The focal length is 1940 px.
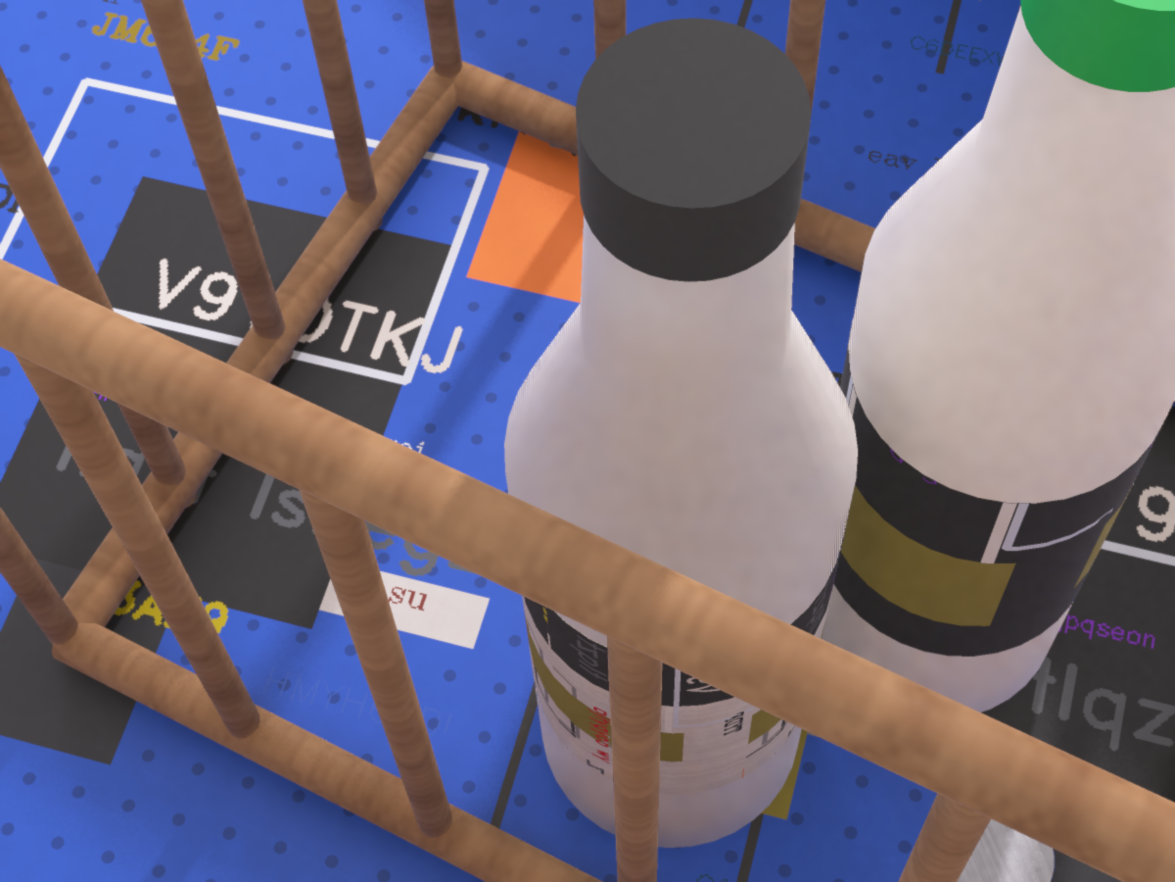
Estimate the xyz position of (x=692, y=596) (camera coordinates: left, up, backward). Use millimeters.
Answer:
(-14, -20, -254)

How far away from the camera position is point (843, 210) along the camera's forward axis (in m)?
0.516

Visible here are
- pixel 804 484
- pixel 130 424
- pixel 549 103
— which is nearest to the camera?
pixel 804 484

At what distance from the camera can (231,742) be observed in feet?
1.445

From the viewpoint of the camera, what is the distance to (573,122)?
20.29 inches

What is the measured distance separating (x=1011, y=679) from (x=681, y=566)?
0.156 meters

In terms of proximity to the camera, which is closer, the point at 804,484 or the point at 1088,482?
the point at 804,484

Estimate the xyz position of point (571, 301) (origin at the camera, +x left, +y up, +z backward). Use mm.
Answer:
(4, 36, -505)

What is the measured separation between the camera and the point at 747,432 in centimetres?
29.2

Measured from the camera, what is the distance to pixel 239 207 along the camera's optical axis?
43.8 cm

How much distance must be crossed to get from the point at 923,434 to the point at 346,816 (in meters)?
0.176

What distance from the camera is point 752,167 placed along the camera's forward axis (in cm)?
24.3

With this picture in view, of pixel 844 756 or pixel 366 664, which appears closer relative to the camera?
pixel 366 664

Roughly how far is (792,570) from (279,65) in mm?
286

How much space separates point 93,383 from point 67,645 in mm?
190

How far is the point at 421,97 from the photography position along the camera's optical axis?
520 millimetres

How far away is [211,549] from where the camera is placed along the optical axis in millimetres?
475
